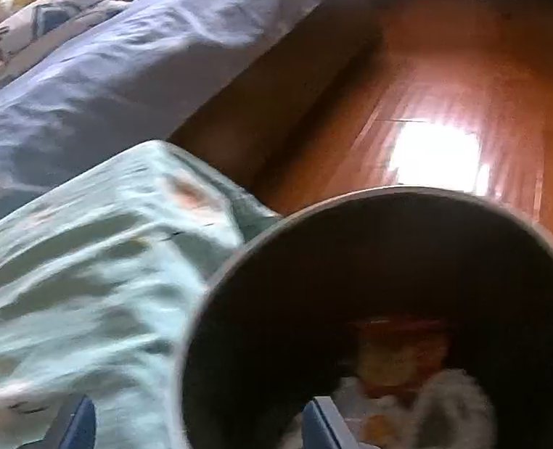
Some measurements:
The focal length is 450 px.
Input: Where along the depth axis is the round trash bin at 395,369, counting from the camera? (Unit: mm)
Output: That's 275 mm.
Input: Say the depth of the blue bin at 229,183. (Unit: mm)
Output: There isn't a blue bin in this view.
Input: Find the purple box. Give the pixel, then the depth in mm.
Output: I don't see a purple box.
